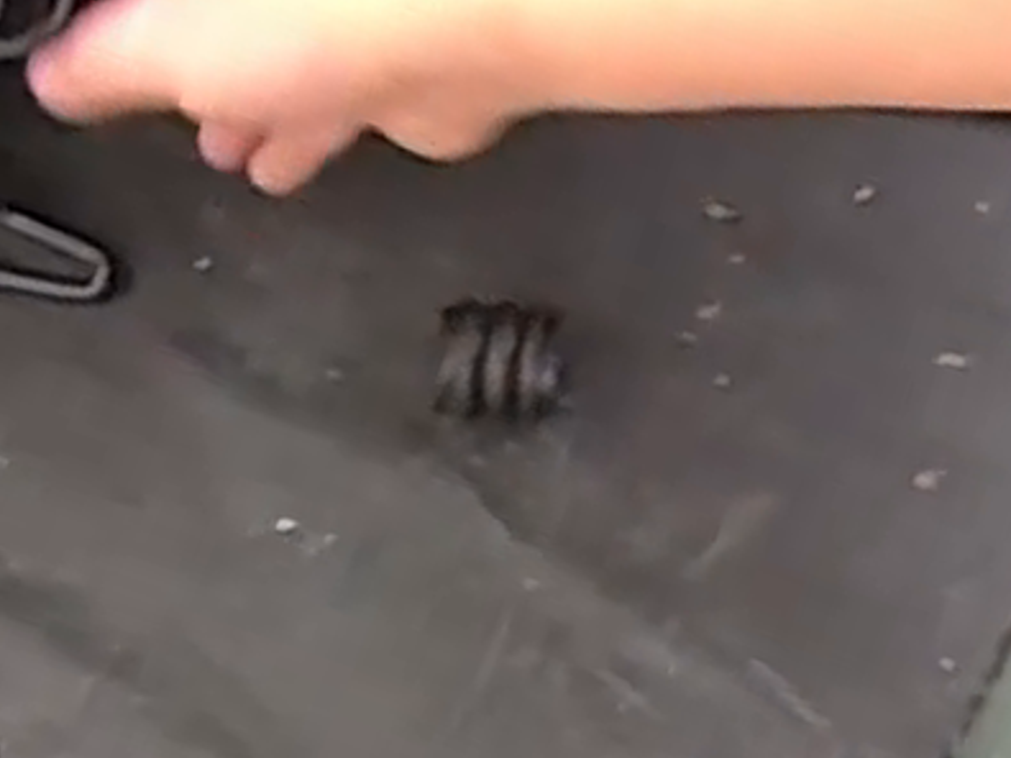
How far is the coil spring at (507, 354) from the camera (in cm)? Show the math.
Opposite edges: (436, 362), (564, 361)
Physical size ≈ 4.0 cm
Apparent size = sqrt((564 - 436)^2 + (362 - 361)^2) = 128 px
Focal length ≈ 1860 px
Distance = focal length * physical size / apparent size = 1860 * 4.0 / 128 = 58.1 cm
